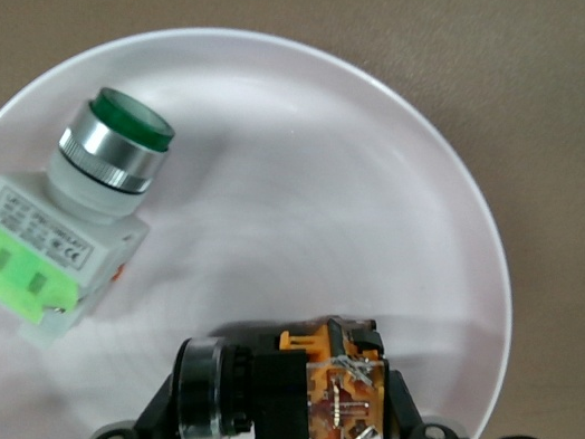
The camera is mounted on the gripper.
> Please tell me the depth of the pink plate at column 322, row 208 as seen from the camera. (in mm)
145 mm
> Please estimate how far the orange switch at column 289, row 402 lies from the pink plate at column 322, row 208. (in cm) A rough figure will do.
6 cm
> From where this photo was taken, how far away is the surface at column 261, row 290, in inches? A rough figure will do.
6 in
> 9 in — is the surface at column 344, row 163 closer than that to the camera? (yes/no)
Yes
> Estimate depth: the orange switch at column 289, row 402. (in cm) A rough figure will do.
13 cm
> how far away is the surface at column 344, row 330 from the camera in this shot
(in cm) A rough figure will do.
15 cm
